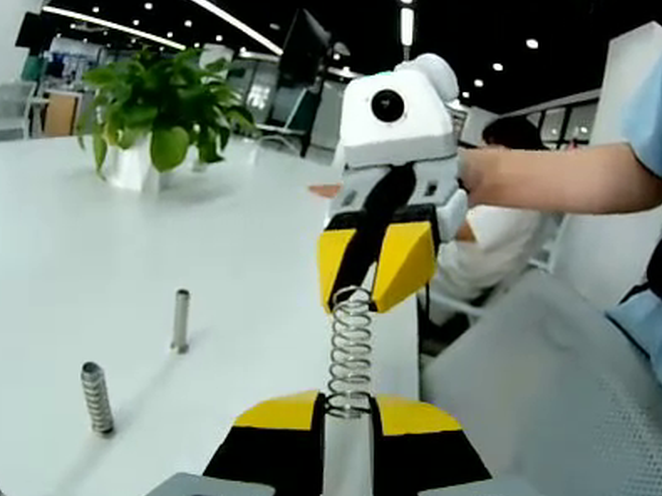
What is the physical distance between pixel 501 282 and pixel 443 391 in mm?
884

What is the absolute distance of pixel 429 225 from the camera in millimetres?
162

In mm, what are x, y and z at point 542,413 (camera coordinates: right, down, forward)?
(154, 123, 207)

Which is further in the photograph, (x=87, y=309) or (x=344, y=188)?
(x=87, y=309)

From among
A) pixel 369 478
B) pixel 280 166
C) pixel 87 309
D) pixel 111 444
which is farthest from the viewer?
pixel 280 166

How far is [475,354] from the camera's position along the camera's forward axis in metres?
0.30

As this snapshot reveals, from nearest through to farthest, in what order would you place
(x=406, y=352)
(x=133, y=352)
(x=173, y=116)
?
1. (x=133, y=352)
2. (x=406, y=352)
3. (x=173, y=116)

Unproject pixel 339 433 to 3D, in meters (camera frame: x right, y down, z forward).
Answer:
(0.006, 0.143, 0.247)

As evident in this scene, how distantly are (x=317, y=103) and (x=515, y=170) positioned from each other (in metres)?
1.87

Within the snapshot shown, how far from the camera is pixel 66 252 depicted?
0.35m

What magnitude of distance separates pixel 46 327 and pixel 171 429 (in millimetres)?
156

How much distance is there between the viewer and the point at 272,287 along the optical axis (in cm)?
44.1

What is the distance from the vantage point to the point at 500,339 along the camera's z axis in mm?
282

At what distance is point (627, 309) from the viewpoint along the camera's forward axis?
0.617 ft

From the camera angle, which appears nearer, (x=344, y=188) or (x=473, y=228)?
(x=344, y=188)

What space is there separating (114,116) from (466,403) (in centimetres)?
69.8

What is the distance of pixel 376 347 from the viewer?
1.229 ft

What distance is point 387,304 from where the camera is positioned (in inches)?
5.64

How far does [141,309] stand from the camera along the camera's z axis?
0.31 m

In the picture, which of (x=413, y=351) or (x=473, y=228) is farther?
(x=473, y=228)

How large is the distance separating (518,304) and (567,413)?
11.8 centimetres

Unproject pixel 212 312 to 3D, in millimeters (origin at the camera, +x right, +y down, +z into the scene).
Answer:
(-124, 67, 351)

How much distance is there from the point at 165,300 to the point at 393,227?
0.28 meters
